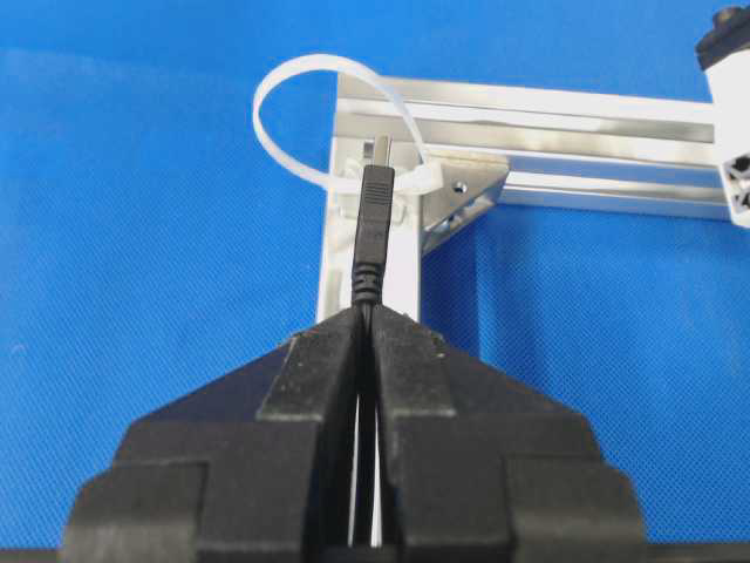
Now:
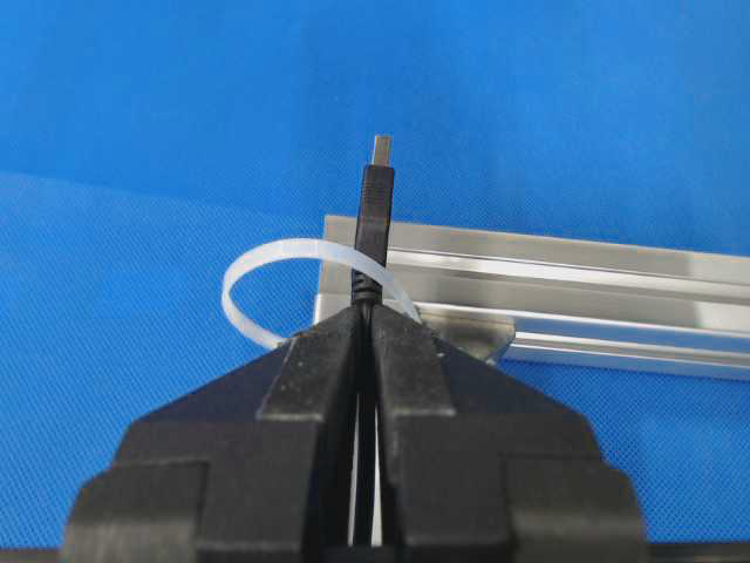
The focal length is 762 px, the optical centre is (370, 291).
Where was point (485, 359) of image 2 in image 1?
[484, 194]
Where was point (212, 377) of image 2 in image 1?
[244, 219]
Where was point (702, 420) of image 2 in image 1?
[679, 254]
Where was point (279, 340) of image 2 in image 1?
[304, 165]
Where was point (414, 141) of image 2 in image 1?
[419, 20]
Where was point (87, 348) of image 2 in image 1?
[133, 196]
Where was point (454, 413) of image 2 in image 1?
on the gripper
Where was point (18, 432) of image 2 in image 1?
[78, 263]
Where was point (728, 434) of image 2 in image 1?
[701, 265]
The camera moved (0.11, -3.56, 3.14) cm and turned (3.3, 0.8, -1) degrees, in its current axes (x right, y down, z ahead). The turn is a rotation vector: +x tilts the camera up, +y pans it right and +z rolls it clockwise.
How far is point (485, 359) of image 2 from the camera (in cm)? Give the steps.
Match in image 1: (484, 194)
Lens distortion: small
Without the rotation = (484, 194) rotated by (-3.3, -0.8, 1) degrees = (474, 240)
Disparity in y = 240 − 359 = -119 px
Pixels from centre = 240 − 291 = -51 px
Depth = (focal length × move down − pixels from centre × move ahead) / disparity = (762 × (-3.56) − (-51) × 3.14) / (-119) = (-2712.72 − (-160.14)) / (-119) = -2552.58 / (-119) = 21.5 cm
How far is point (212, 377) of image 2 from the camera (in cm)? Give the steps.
Match in image 1: (244, 219)
Lens distortion: small
Without the rotation = (244, 219) rotated by (-3.3, -0.8, 1) degrees = (234, 261)
Disparity in y = 261 − 377 = -116 px
Pixels from centre = 261 − 291 = -30 px
Depth = (focal length × move down − pixels from centre × move ahead) / disparity = (762 × (-3.56) − (-30) × 3.14) / (-116) = (-2712.72 − (-94.2)) / (-116) = -2618.52 / (-116) = 22.6 cm
